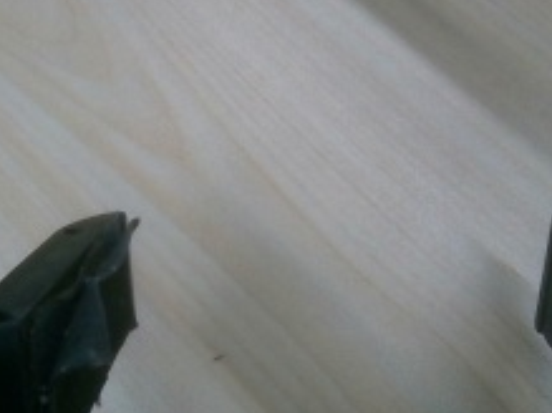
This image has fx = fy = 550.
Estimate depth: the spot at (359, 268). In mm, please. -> Around 119 mm.
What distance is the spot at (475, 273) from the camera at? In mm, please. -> Around 116 mm.
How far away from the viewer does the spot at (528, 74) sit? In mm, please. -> Around 126 mm.
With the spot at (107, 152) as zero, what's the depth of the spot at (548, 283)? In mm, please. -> Around -43 mm.
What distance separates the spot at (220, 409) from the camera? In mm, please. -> Around 114 mm.
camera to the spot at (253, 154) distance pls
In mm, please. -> Around 128 mm.
